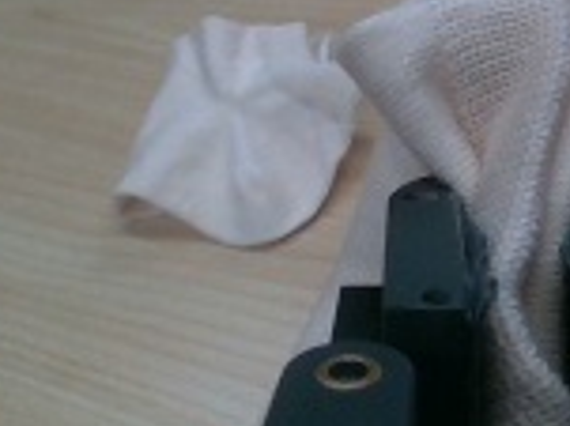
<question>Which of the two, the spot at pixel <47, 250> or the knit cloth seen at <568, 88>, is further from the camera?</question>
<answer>The spot at pixel <47, 250>.</answer>
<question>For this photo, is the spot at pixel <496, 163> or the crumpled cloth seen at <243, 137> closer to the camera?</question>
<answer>The spot at pixel <496, 163>.</answer>
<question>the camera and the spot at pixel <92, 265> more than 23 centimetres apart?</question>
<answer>Yes.</answer>
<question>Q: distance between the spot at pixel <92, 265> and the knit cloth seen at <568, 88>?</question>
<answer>23.7 centimetres.</answer>
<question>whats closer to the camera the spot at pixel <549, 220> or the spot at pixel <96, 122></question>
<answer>The spot at pixel <549, 220>.</answer>
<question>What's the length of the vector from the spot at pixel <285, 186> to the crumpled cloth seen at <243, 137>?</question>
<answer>2.3 centimetres.</answer>
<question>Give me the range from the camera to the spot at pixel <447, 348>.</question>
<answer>7.3 centimetres.</answer>
